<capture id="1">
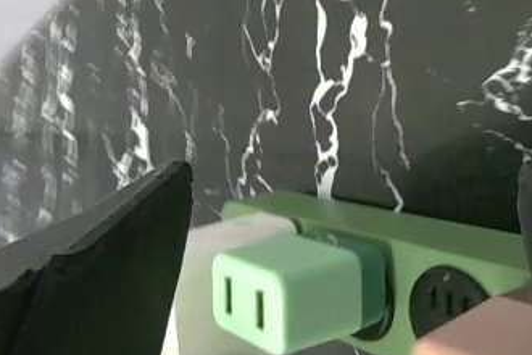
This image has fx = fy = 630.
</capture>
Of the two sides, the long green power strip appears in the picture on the right.
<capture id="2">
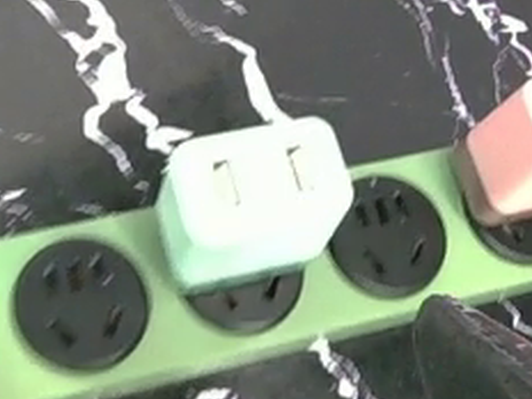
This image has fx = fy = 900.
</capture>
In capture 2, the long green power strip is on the left.
